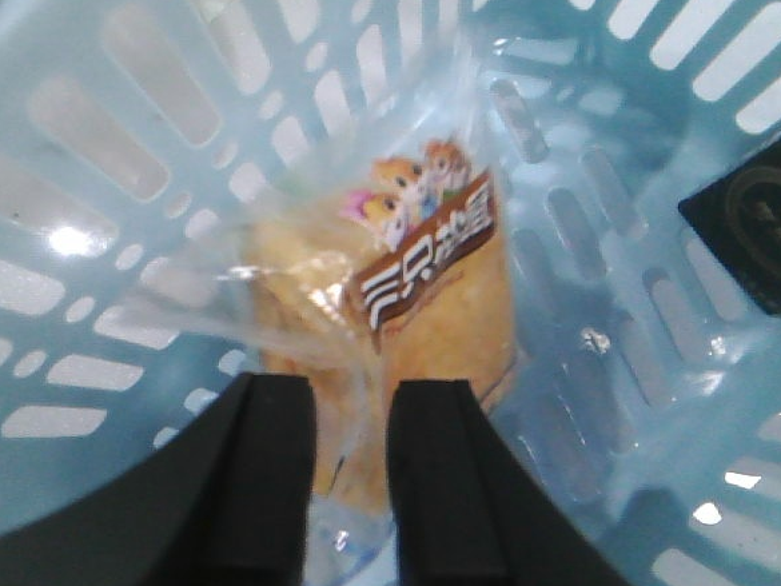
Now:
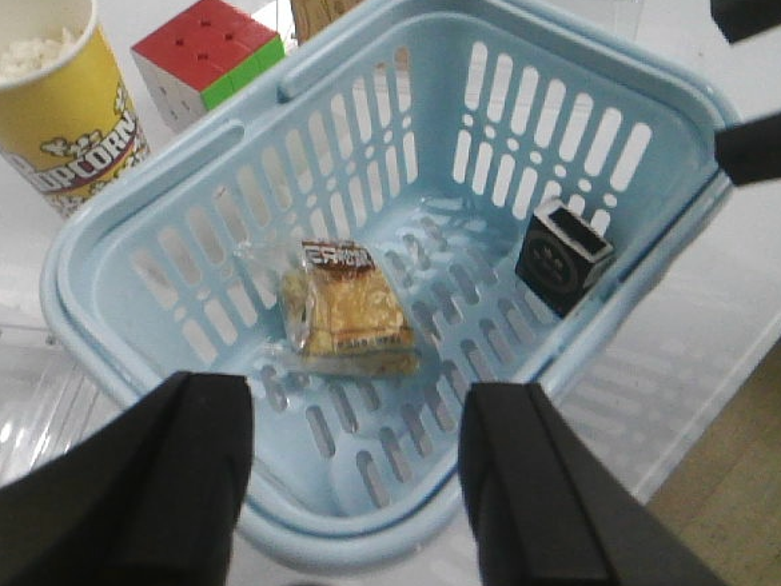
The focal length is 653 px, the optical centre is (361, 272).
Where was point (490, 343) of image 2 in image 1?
[626, 362]
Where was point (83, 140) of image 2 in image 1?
out of view
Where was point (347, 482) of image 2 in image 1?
out of view
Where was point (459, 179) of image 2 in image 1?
[583, 2]
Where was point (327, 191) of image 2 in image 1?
[309, 75]
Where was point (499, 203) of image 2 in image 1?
[668, 63]
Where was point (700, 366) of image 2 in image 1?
out of view
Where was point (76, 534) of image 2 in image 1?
on the gripper
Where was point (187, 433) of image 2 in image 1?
on the gripper
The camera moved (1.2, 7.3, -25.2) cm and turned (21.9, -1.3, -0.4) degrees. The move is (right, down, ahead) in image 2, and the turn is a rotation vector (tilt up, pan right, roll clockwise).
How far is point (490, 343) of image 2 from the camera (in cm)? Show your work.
Same point in image 1: (626, 362)
Lens distortion: small
With the camera's turn undone = (626, 362) rotated by (-21.9, 1.3, 0.4) degrees = (681, 650)
Disparity in y = 650 - 343 = 307 px
Pixels from centre = 650 - 272 = 378 px
Depth = (focal length * move down - pixels from centre * move ahead) / disparity = (653 * 7.3 - 378 * (-25.2)) / 307 = (4766.9 - (-9525.6)) / 307 = 14292.5 / 307 = 46.6 cm
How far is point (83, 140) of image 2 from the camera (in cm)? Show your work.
Same point in image 1: out of view, so can't triangulate
Estimated depth: about 45.7 cm
